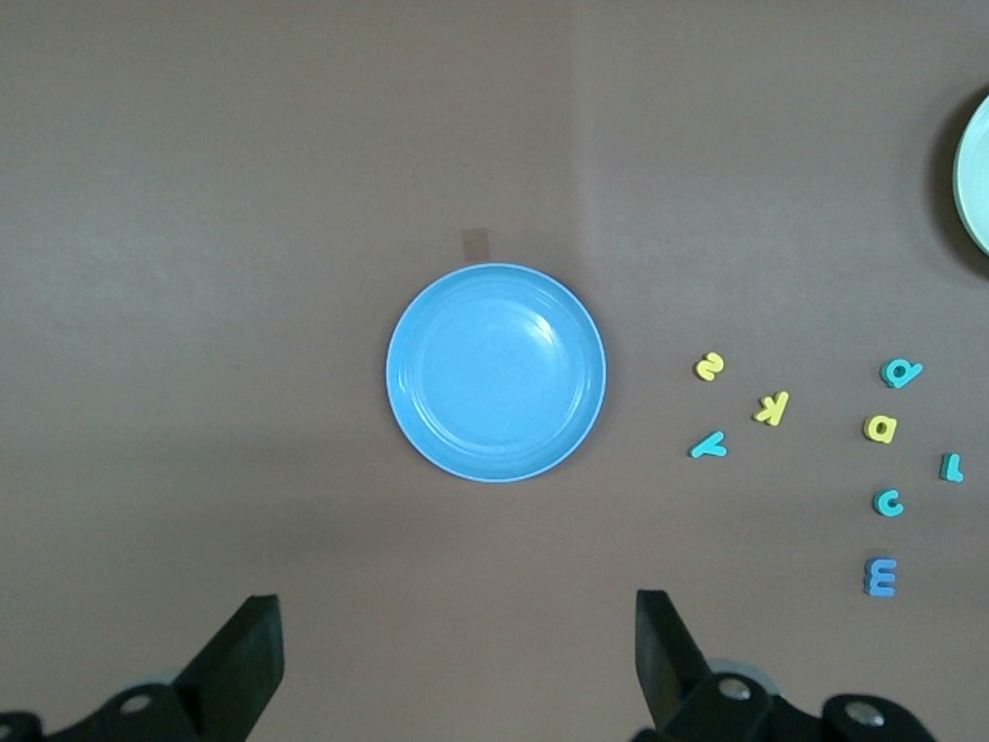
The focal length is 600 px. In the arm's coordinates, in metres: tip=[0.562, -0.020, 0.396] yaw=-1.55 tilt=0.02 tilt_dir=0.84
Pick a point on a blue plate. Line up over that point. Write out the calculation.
Blue plate: at (495, 374)
Going straight down, the gripper lands at: (494, 412)
Offset right in the picture ≈ 0.002 m
Offset up in the picture ≈ 0.035 m
Picture right, in the arm's axes = (cos(yaw), sin(yaw)) = (cos(-1.55), sin(-1.55)) = (0.021, -1.000)
Picture up, in the arm's axes = (-sin(yaw), cos(yaw)) = (1.000, 0.021)
Move = offset right × picture right + offset up × picture up = 0.002 × (0.021, -1.000) + 0.035 × (1.000, 0.021) = (0.035, -0.001) m
Goal = tip + move = (0.562, -0.020) + (0.035, -0.001) = (0.597, -0.021) m
Distance to move = √(0.035² + (-0.001)²) = 0.035 m
Already lined up (within 0.02 m)? 0.035 ≥ 0.02, so no
